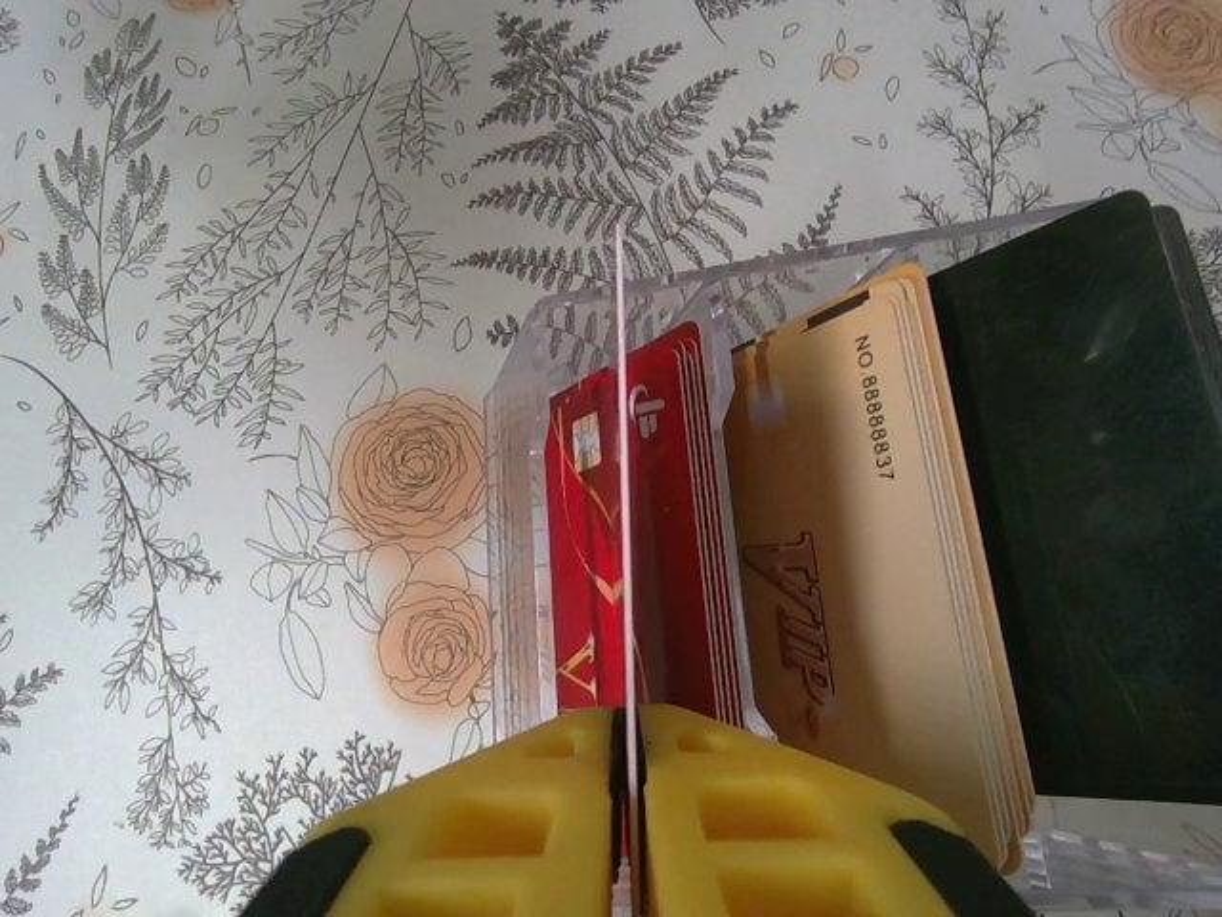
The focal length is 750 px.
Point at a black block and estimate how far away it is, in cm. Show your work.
Position in the image: (1089, 497)
Edges: (1055, 222), (1178, 801)
Span in pixels = √((1178 − 1055)² + (801 − 222)²) = 592 px
True span ≈ 8.7 cm
Depth = focal length × true span ÷ span in pixels = 750 × 8.7 ÷ 592 = 11.0 cm
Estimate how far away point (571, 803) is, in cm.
6.7
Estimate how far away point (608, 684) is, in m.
0.127
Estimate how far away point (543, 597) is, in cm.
14.3
